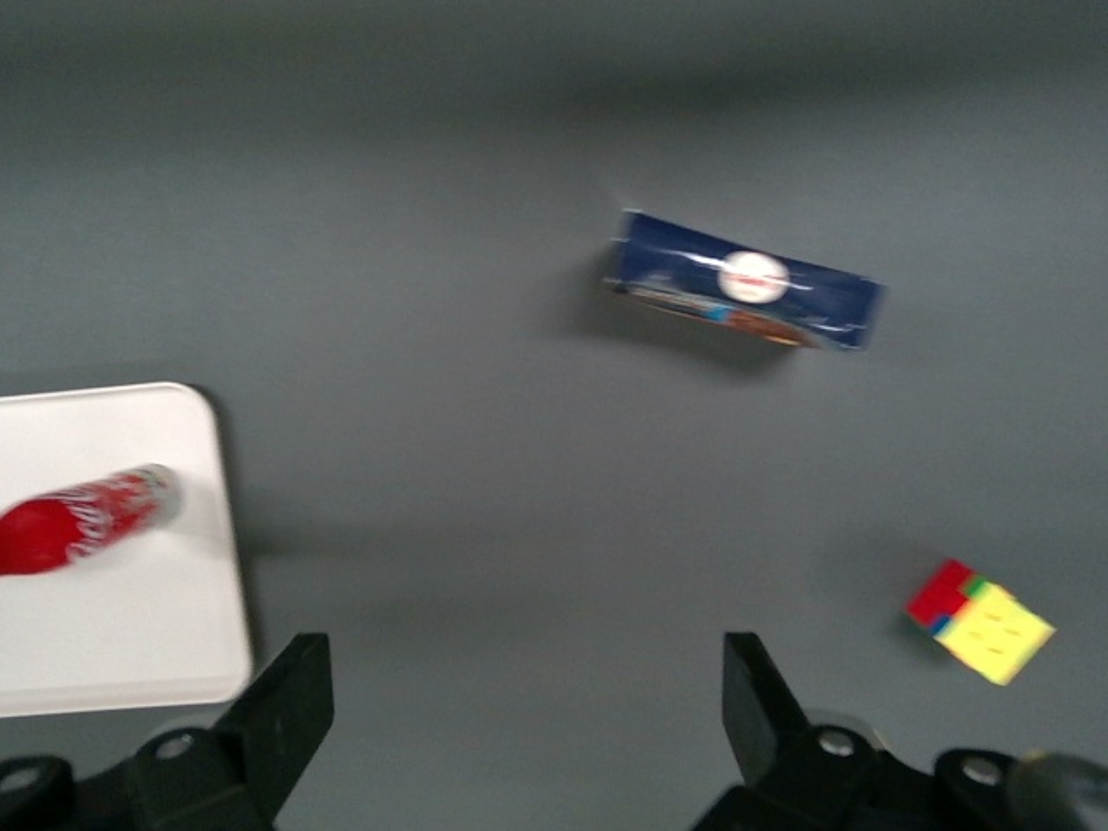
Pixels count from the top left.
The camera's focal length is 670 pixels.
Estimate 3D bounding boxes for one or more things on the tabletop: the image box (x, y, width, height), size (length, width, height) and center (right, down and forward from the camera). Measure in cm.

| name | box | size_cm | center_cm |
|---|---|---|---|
| blue snack package | [608, 211, 277, 139] | [15.2, 4.5, 12.9] | [11.4, -8.2, 44.3] |
| colorful toy cube | [907, 559, 147, 127] | [6.7, 5.8, 5.7] | [31.5, 15.2, 49.7] |

